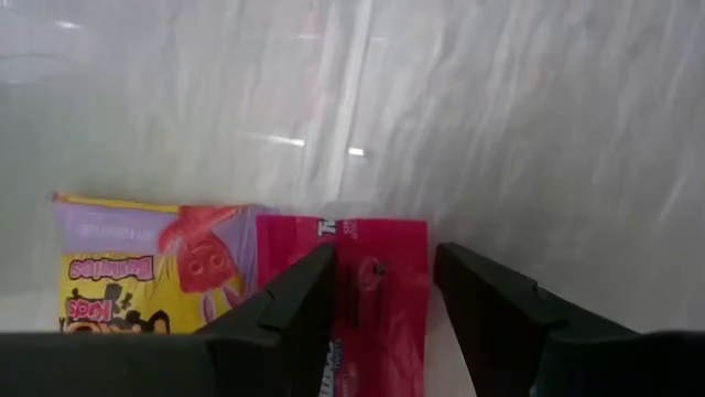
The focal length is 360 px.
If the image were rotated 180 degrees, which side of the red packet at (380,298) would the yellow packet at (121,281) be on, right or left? right
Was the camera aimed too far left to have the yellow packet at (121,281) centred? no
